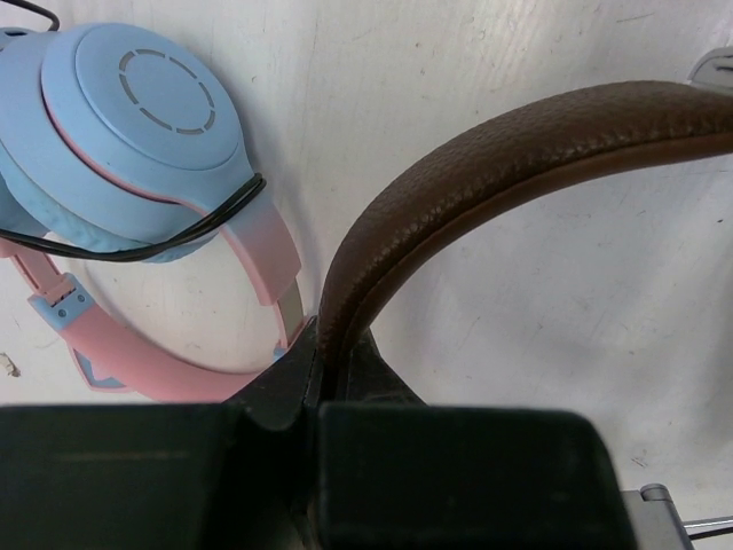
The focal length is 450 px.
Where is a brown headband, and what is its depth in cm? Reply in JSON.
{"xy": [566, 140], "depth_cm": 7.9}
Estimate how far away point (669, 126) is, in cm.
7.5
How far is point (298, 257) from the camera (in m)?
0.195
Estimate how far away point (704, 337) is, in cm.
16.1
